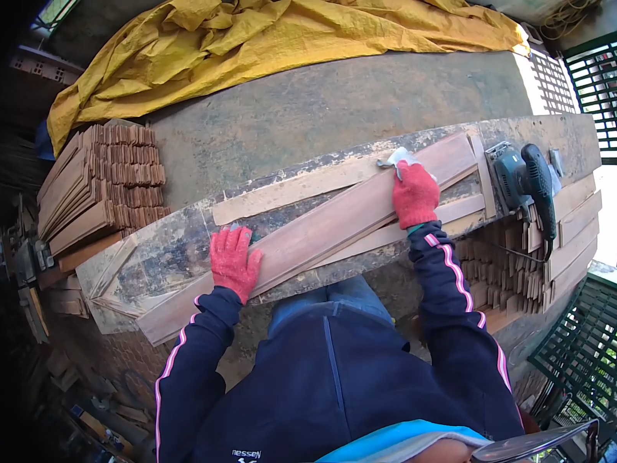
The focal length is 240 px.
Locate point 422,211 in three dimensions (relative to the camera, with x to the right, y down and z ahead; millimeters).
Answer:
(203, -35, 391)

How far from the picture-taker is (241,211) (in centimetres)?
48.6

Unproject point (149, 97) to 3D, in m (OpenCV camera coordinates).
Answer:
(-1.015, -0.799, 1.038)

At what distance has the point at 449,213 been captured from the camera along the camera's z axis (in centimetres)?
47.6

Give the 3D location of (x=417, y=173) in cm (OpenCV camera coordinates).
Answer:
(20.1, -10.9, 39.8)

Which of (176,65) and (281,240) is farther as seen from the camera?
(176,65)

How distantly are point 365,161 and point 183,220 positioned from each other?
1.406 ft

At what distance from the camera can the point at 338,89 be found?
3.629ft

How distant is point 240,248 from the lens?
0.462m

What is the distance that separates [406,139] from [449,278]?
0.308 meters

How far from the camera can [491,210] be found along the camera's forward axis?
47.2cm

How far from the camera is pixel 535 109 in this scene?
3.295ft

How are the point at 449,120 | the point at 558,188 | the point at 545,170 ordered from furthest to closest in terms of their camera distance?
the point at 449,120 → the point at 558,188 → the point at 545,170

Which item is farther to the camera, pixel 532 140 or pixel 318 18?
pixel 318 18

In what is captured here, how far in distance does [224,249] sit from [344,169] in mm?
293

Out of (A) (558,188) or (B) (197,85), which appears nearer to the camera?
(A) (558,188)

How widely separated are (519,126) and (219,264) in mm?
865

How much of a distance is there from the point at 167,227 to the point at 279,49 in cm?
116.0

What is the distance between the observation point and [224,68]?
1027 millimetres

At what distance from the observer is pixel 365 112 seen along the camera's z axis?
112.5 cm

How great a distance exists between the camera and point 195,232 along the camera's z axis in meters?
0.502

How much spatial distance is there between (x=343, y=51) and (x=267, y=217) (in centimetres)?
117.7

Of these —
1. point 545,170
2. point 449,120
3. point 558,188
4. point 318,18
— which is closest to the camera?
point 545,170
